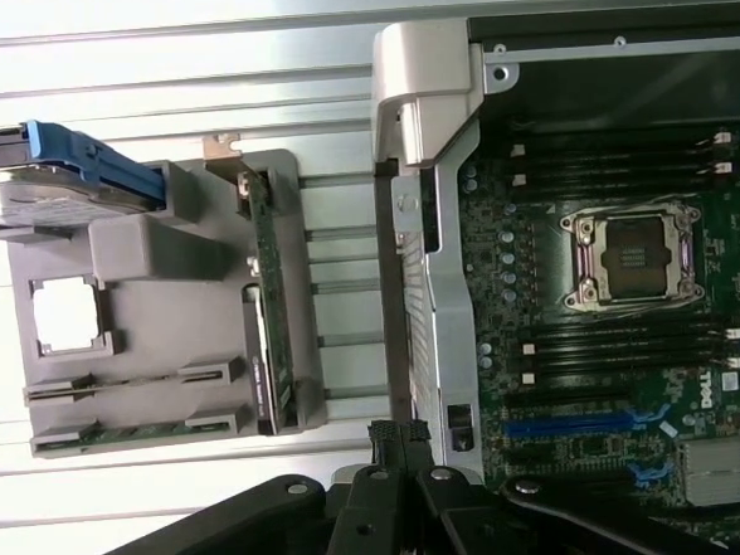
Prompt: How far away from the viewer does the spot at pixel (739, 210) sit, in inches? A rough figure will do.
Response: 14 inches, roughly.

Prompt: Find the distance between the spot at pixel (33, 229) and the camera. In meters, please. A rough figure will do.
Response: It's 0.33 meters away.

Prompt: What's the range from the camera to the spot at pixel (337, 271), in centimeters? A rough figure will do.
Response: Around 37 centimeters.

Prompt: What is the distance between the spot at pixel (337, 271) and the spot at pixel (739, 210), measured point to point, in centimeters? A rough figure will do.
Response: Looks like 30 centimeters.

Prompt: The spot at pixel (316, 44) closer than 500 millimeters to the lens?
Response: yes

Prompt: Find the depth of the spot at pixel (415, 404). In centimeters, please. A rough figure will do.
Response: Depth: 33 centimeters.

